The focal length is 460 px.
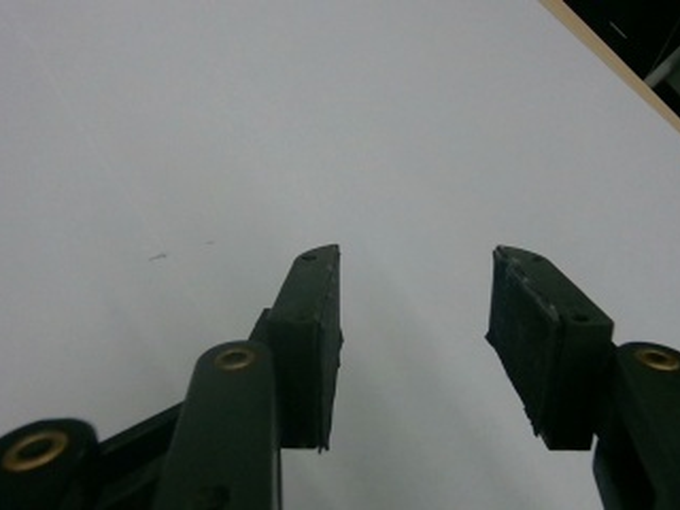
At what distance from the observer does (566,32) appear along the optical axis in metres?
0.364

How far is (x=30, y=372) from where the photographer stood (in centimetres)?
13.9

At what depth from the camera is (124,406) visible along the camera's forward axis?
141mm

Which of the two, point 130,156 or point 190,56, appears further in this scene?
point 190,56

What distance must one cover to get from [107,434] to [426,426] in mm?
102

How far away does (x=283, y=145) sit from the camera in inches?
8.28

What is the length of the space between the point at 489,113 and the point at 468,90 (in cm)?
2.0

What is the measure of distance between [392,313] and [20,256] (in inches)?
5.02

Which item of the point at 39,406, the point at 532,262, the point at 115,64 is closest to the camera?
the point at 532,262

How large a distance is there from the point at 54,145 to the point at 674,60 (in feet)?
5.596

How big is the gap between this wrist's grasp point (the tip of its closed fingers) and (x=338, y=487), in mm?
78

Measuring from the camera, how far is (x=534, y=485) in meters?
0.166

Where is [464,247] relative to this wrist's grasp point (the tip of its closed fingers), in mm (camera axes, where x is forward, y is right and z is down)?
(102, 41, -10)

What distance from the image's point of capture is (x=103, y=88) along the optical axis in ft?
0.642

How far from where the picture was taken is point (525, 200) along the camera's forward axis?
0.802 ft

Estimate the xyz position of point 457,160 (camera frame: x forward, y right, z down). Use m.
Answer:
(0.243, 0.063, -0.051)

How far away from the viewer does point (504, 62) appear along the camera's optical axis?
0.310m

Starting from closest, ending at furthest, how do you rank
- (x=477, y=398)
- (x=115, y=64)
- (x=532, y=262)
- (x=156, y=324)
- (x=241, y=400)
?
(x=241, y=400), (x=532, y=262), (x=156, y=324), (x=477, y=398), (x=115, y=64)

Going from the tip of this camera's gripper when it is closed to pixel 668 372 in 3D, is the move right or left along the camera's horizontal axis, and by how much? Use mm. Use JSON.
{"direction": "right", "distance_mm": 30}

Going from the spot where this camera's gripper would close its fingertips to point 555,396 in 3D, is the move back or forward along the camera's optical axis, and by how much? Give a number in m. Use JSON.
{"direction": "back", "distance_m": 0.038}

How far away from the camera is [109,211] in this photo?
6.69 inches

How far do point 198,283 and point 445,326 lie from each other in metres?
0.097

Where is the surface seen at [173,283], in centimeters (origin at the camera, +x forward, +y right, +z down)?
(16.4, -5.7, 1.0)

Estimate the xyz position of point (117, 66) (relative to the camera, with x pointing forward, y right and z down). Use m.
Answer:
(0.203, -0.094, -0.080)

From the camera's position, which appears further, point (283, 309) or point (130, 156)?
point (130, 156)

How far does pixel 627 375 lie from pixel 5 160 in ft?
0.639

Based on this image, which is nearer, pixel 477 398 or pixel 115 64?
pixel 477 398
